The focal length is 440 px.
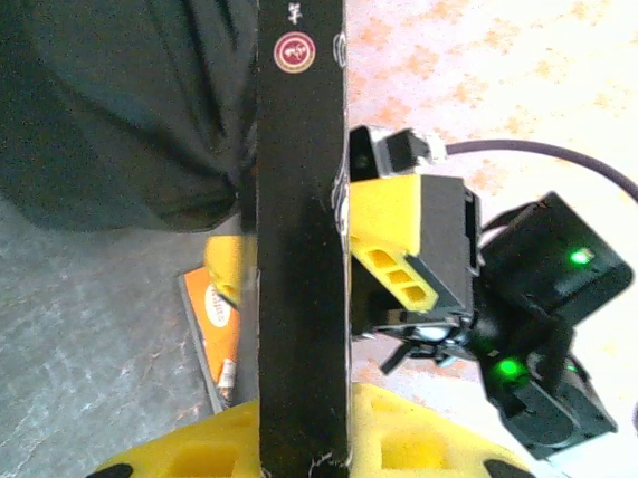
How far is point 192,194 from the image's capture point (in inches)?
14.99

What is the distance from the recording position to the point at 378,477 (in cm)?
6.0

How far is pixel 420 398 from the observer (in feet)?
2.36

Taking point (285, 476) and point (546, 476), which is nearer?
point (285, 476)

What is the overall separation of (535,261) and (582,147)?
49.7 centimetres

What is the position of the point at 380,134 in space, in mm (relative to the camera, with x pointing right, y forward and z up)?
(37, 269, 63)

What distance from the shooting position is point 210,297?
476mm

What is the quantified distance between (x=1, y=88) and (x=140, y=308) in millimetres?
212

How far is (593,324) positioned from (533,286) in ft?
1.60

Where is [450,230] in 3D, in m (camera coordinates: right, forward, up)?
(0.053, 0.180, 0.003)

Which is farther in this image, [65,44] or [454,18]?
[454,18]

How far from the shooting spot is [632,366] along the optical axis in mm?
646

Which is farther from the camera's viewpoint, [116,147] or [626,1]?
[626,1]

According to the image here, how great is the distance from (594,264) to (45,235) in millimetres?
357

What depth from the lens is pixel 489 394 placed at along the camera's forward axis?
29.3 cm

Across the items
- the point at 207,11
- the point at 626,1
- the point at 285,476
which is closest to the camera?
the point at 285,476

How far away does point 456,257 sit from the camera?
17.8 centimetres

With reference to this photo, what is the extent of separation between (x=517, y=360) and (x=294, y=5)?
11.26 inches

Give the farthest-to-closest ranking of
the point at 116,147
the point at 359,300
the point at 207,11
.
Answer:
the point at 207,11
the point at 116,147
the point at 359,300

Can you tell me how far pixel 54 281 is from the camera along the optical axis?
302 mm

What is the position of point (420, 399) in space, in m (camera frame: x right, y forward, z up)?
(0.166, 0.719, -0.263)

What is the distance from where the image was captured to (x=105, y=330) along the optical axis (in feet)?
1.11

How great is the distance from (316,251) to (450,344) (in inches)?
9.22
